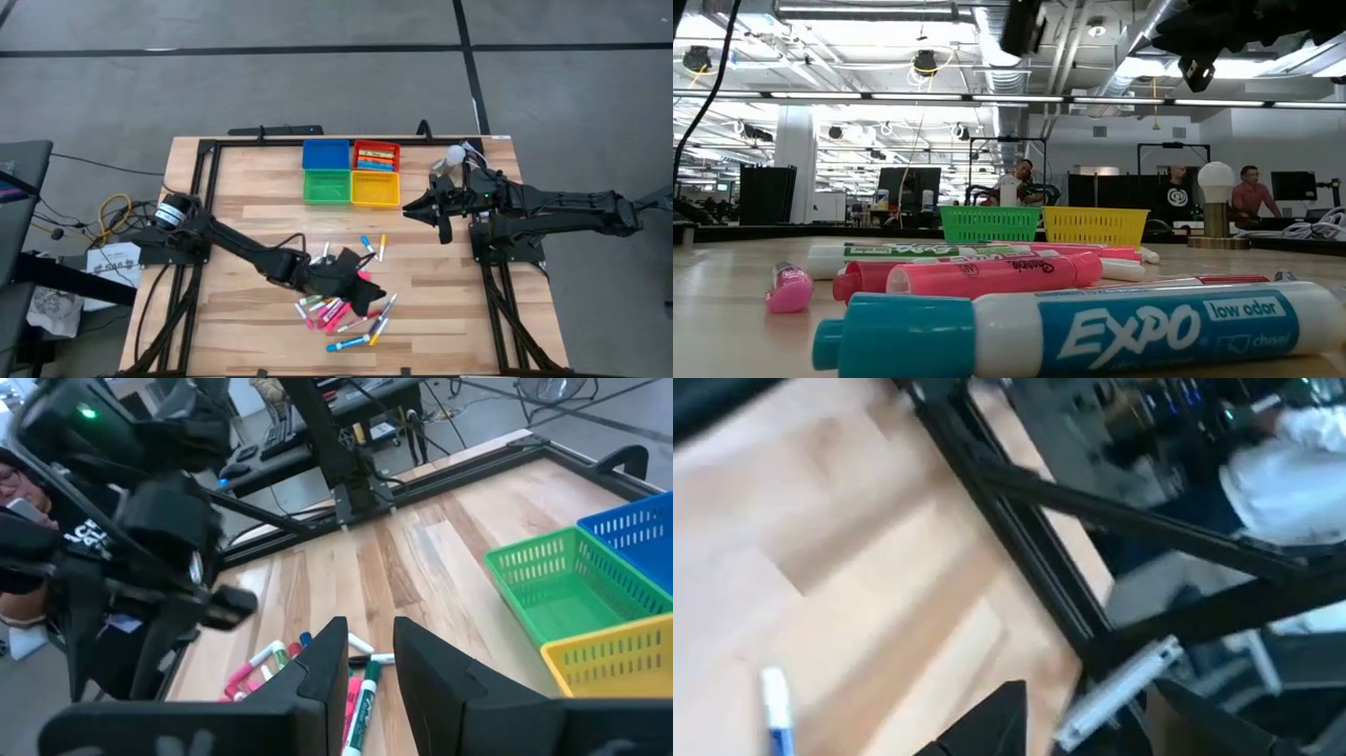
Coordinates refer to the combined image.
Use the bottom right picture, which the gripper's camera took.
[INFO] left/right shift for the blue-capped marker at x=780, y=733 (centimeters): 15 to the left
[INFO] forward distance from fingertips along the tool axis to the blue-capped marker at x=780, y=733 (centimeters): 12
